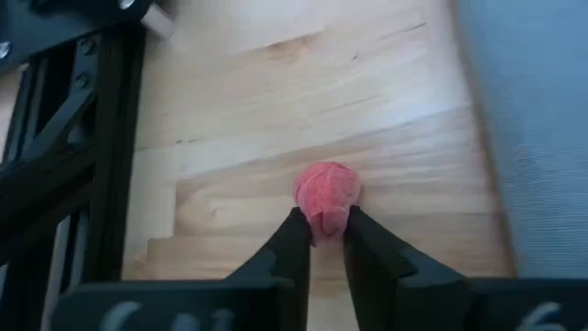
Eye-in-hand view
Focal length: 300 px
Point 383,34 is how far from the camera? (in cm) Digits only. 12.5
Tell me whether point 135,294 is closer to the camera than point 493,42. yes
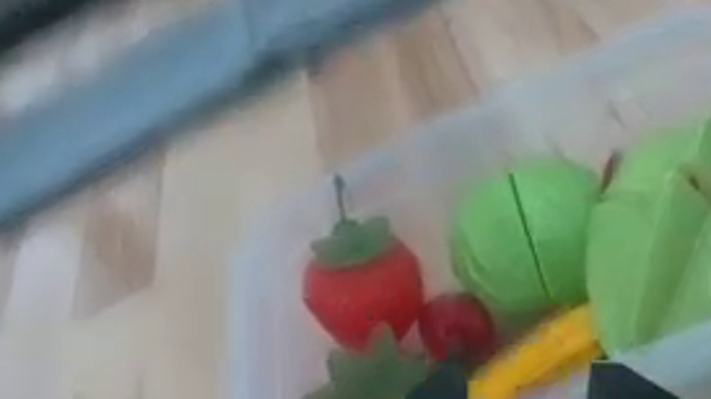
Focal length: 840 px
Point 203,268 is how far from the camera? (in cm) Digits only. 37.2
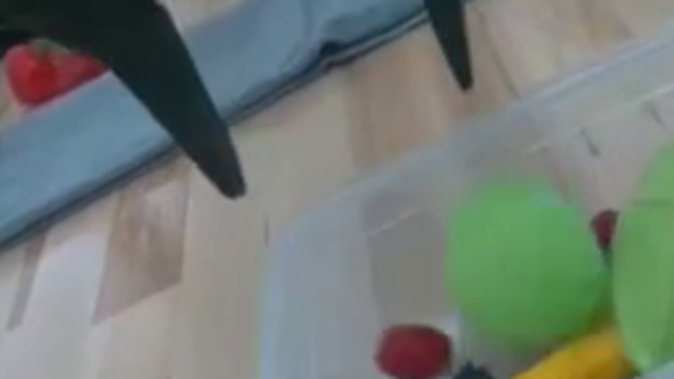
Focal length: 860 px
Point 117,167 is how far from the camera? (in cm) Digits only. 47.9
